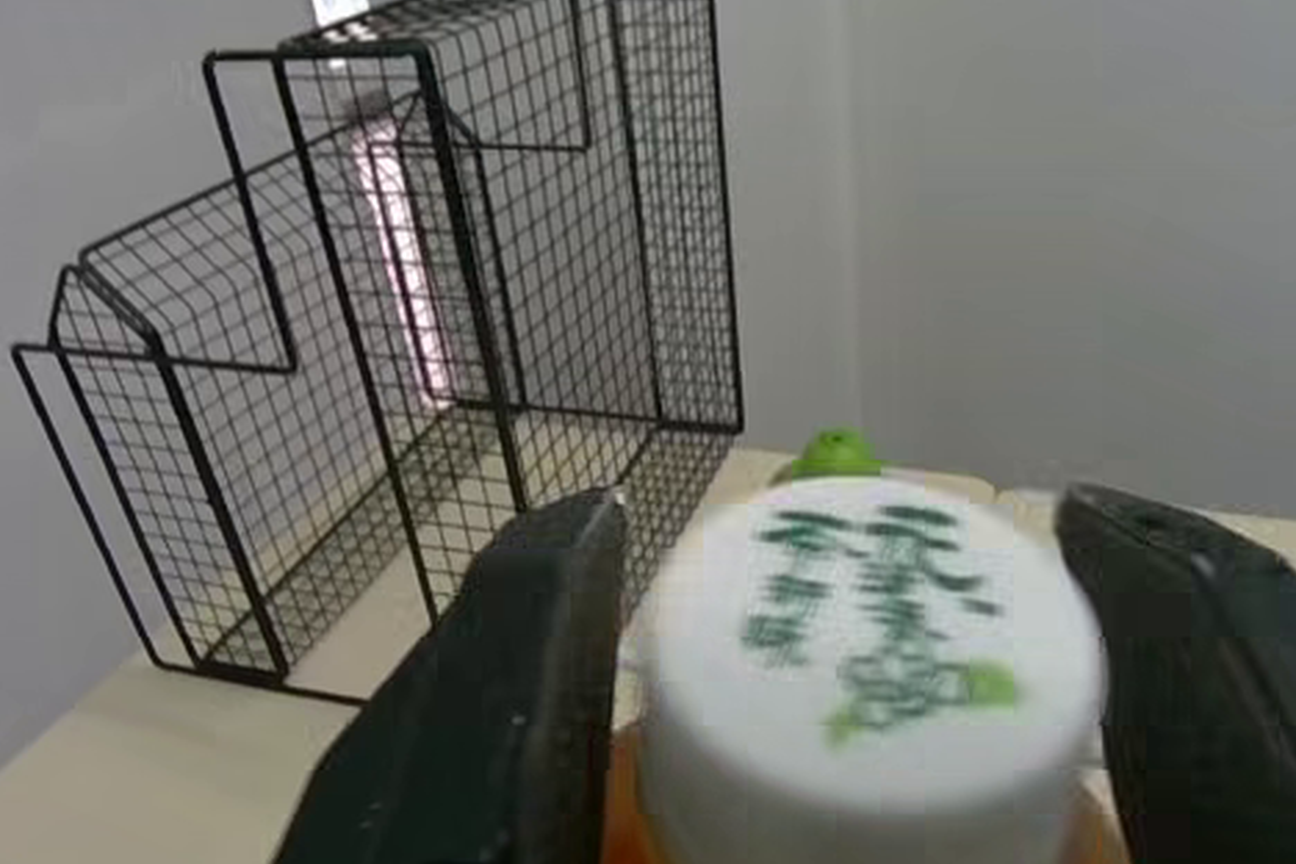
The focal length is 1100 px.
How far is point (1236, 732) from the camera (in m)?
0.065
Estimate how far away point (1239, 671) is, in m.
0.065
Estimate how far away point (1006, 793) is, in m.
0.067
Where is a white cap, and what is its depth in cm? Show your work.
Pixel: (873, 663)
Edges: (643, 723), (1086, 745)
Span in the image = √((1086 − 643)² + (745 − 723)²) = 444 px
Physical span ≈ 2.9 cm
Depth = focal length × physical span ÷ span in the image = 1100 × 2.9 ÷ 444 = 7.2 cm
